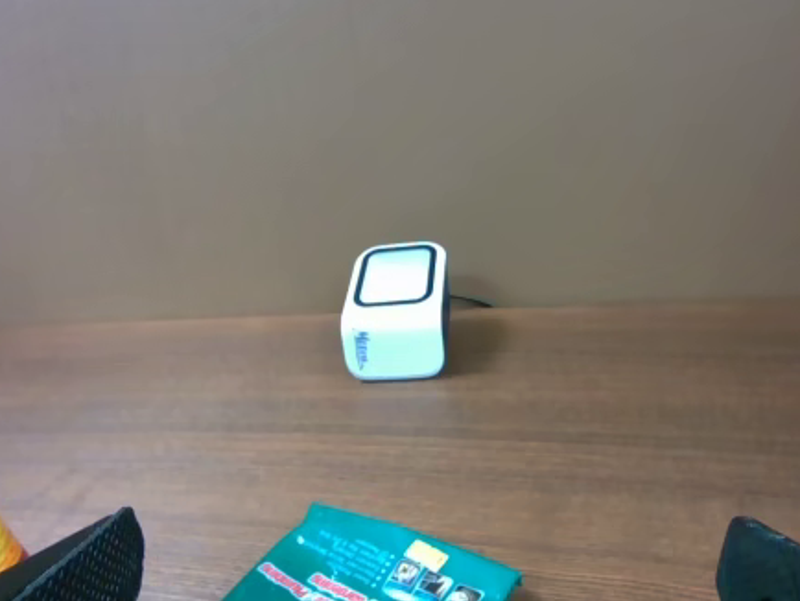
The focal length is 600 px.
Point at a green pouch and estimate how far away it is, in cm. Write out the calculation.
Position in the image: (360, 592)
Edge pixels: (240, 581), (518, 581)
Size in the image = 518 - 240 = 278 px
Physical size ~ 14.5 cm
Depth = focal length * physical size / size in the image = 600 * 14.5 / 278 = 31.3 cm
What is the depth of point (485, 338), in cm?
58.0
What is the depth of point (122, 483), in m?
0.444
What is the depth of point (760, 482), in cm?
35.5
